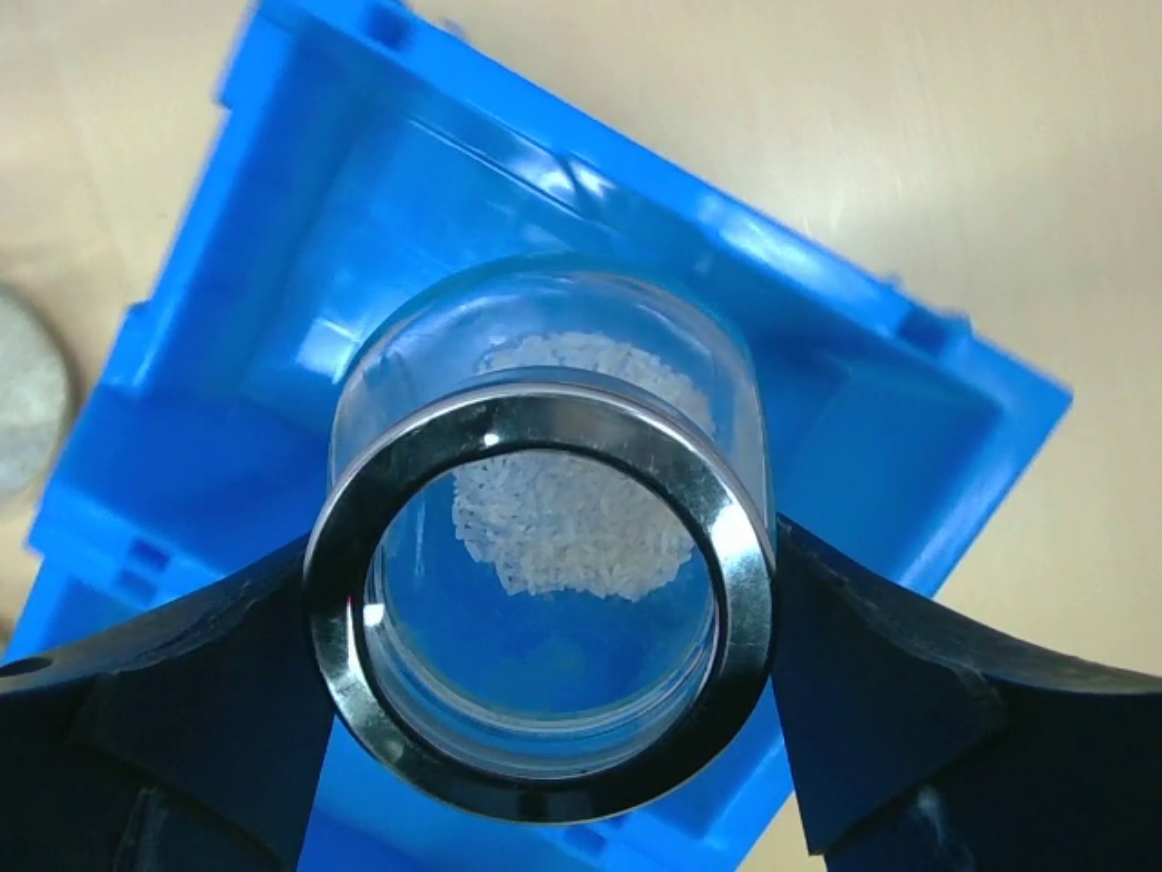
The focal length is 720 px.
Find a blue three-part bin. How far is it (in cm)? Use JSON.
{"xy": [385, 162], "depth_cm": 26.1}
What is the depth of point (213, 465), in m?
0.225
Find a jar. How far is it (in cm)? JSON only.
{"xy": [538, 554], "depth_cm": 12.3}
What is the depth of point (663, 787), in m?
0.114
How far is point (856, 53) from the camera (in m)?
0.246
